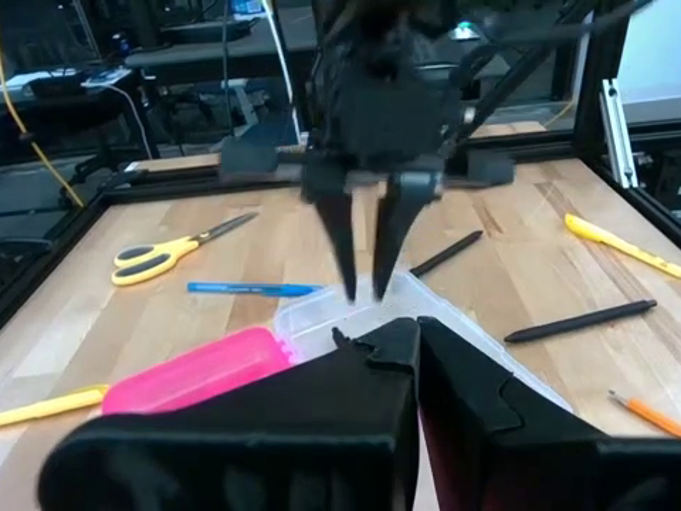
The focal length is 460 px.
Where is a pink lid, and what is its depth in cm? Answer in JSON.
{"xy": [248, 355], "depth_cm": 37.9}
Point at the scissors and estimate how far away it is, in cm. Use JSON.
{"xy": [145, 261], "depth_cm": 53.7}
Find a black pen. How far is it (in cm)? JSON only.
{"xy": [636, 307], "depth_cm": 40.0}
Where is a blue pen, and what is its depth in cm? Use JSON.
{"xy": [267, 290], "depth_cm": 47.7}
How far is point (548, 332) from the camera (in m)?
0.387
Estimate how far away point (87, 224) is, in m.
0.636
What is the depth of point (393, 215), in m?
0.290
